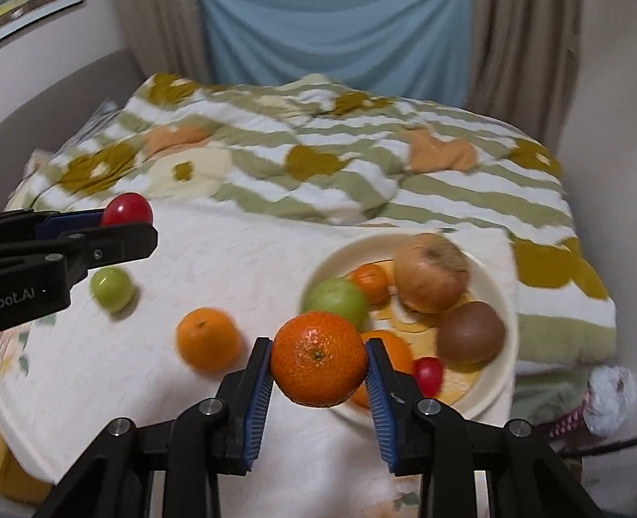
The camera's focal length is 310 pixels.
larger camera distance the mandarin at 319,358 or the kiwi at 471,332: kiwi
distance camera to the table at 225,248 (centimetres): 36.0
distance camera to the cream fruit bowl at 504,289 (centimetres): 25.4
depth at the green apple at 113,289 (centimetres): 28.4
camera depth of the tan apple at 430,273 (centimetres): 23.5
